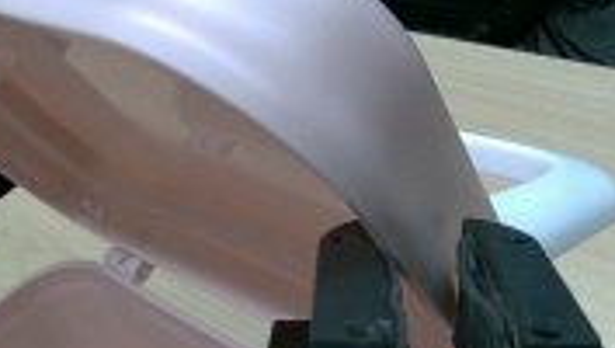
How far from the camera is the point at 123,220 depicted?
0.244 meters

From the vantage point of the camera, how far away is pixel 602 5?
187.5 cm

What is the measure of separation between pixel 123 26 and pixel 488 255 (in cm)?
5.0

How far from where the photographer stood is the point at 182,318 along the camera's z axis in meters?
0.270

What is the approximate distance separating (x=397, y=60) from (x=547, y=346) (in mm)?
39

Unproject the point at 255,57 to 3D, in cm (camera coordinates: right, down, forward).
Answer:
(-0.5, -1.2, 8.3)

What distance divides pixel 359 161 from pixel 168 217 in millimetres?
161

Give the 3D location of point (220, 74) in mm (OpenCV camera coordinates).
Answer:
(-9, -10, 81)

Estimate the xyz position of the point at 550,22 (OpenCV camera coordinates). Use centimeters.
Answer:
(60.8, -37.5, 187.9)

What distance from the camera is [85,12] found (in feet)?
0.285

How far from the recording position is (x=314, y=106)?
0.277 feet

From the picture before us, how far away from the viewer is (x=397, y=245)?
0.306ft

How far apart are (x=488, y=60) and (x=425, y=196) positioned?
0.524m

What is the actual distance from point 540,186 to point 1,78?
153 millimetres

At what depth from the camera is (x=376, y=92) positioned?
8.9 cm

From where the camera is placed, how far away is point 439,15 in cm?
181.5

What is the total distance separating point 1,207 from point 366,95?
555mm

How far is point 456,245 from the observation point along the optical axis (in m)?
0.102
